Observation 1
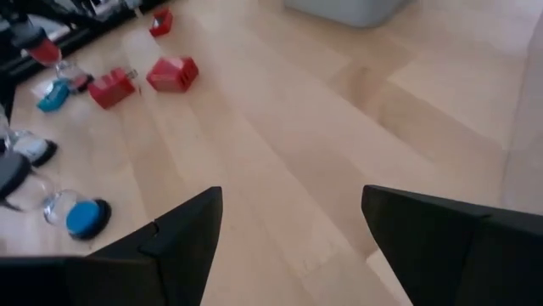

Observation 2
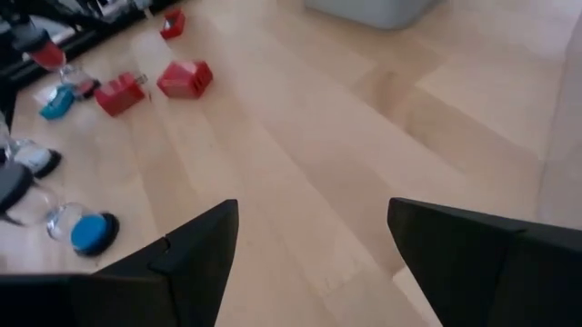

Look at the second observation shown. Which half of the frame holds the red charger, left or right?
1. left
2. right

1. left

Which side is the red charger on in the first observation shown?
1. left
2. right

1. left

